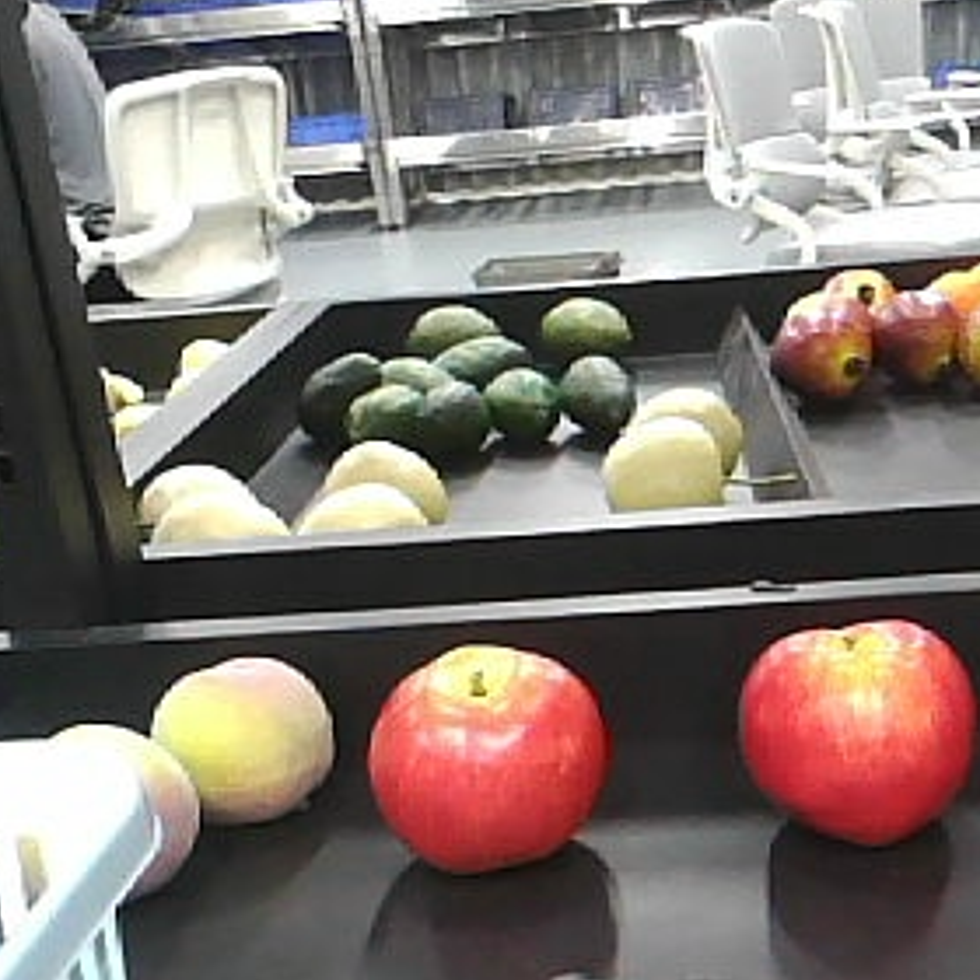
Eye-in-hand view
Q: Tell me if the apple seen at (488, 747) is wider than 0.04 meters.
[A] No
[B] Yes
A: [B]
